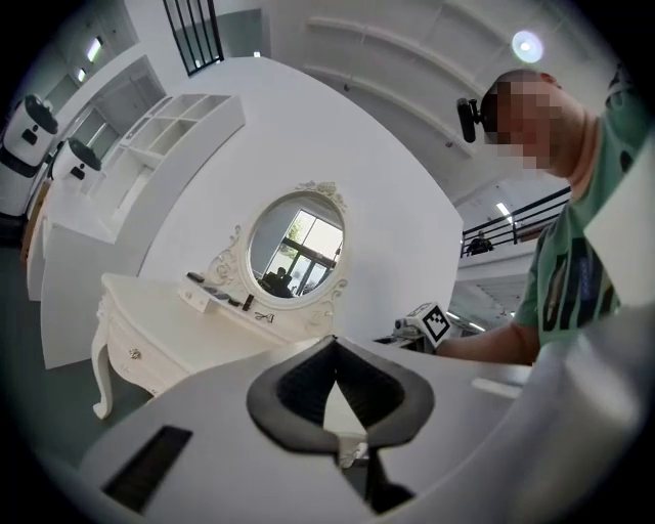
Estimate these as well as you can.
Is pixel (468, 294) at less than 2000 millimetres from the camera? True or false?
False
Is pixel (451, 143) at less than 7300 millimetres from the camera? True or false?
True
Is pixel (320, 247) at less than 480 millimetres from the camera? True or false?
False
Is pixel (320, 289) at less than 1000 millimetres from the camera? True or false?
True
Is pixel (407, 161) at less than 1600 millimetres from the camera? True or false?
True
